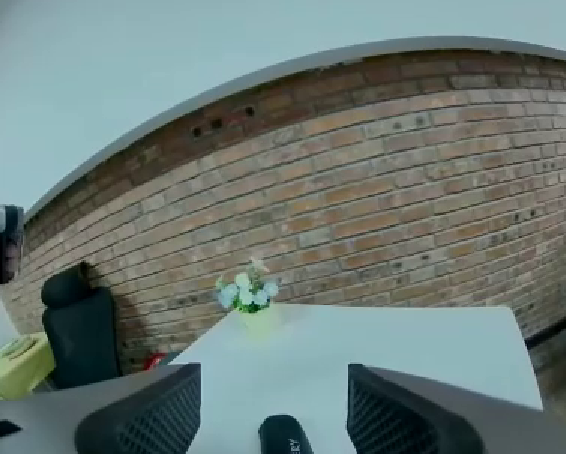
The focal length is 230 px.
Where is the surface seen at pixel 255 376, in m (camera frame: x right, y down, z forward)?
(-0.056, 0.320, 0.422)

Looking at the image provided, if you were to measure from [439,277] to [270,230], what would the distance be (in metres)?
0.666

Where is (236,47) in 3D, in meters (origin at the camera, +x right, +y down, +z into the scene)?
(-0.122, -0.504, 0.553)

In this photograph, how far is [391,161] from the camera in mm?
714

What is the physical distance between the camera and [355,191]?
2.440 feet

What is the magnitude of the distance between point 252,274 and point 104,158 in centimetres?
72.3

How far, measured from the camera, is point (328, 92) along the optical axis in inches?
27.17

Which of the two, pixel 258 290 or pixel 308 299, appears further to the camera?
pixel 308 299

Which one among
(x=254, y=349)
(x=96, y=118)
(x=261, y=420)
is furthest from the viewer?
(x=96, y=118)

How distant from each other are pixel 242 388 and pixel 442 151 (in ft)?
3.003

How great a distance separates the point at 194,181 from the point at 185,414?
31.58 inches

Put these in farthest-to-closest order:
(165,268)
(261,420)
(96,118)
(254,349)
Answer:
(165,268) → (96,118) → (254,349) → (261,420)

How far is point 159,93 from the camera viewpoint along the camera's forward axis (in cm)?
59.1

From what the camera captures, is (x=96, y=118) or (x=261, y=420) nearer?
(x=261, y=420)

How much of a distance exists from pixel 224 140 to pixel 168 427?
79.8 centimetres

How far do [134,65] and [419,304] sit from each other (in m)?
1.315

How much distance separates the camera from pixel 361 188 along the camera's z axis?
74.0 centimetres

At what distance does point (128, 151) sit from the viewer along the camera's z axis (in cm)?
77.4

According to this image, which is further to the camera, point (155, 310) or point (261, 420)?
point (155, 310)

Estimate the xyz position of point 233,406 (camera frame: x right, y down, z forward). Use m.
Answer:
(-0.094, 0.344, 0.350)

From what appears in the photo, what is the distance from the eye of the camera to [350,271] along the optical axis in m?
0.797

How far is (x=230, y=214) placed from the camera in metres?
0.795

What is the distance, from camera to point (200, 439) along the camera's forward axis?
282mm
